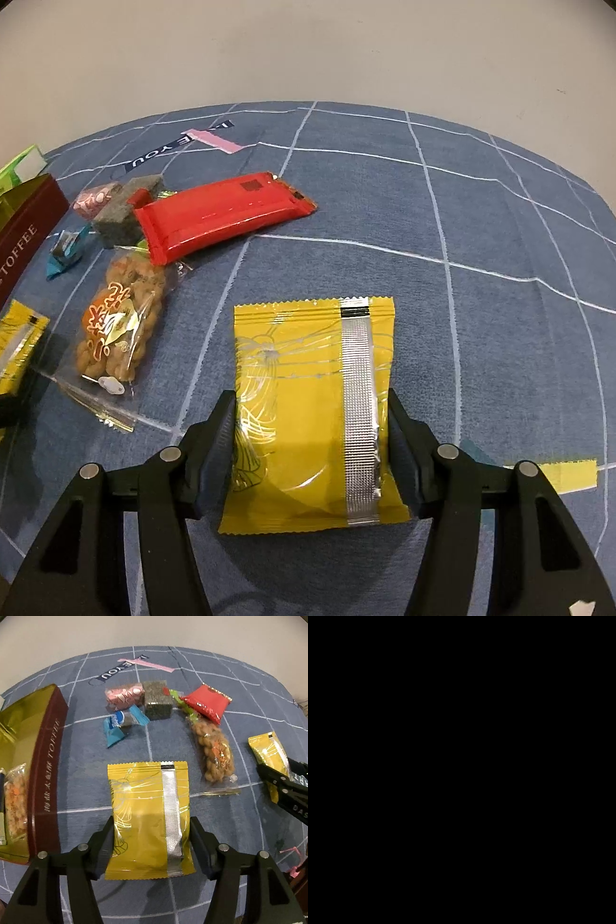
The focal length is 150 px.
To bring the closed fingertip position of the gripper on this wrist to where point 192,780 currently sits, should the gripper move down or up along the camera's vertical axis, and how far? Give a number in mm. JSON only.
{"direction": "up", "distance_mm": 31}

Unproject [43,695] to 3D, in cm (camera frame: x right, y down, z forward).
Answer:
(-18.9, -13.3, 17.2)

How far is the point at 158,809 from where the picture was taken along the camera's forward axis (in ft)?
0.312

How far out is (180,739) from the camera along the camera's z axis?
185 mm

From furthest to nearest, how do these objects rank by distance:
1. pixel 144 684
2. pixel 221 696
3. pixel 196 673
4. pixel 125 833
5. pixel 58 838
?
pixel 196 673
pixel 221 696
pixel 144 684
pixel 58 838
pixel 125 833

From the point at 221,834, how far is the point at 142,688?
21.3 cm

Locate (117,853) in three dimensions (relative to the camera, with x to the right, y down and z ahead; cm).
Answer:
(-2.6, 5.8, 8.8)

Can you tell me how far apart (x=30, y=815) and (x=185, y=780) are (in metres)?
0.139

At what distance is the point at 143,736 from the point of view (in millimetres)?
183

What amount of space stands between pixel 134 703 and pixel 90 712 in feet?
0.230

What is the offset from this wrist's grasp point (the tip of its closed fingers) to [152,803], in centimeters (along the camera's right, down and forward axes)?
(0.1, -2.1, -3.2)

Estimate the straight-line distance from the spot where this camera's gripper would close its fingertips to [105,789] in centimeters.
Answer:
6.2

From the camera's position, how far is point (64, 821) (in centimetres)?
13.6

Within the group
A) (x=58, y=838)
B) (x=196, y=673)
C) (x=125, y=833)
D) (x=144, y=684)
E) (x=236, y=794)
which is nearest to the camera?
(x=125, y=833)

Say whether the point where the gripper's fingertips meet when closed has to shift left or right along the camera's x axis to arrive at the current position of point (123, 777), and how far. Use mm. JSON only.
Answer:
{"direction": "left", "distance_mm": 20}

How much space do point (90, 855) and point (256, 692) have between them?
44.3 cm

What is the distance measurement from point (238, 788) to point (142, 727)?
0.149 m

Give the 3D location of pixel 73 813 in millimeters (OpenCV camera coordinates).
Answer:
(-91, 47, 140)

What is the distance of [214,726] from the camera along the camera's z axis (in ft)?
0.560

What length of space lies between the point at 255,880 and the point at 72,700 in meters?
0.314

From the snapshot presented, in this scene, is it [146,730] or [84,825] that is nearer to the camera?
[84,825]

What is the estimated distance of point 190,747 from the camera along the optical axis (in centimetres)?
18.1

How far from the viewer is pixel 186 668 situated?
0.267 meters

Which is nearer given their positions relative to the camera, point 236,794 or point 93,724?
point 236,794

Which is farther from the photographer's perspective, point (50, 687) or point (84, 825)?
point (50, 687)

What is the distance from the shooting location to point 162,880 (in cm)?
11.8

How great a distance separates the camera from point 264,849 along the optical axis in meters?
0.131
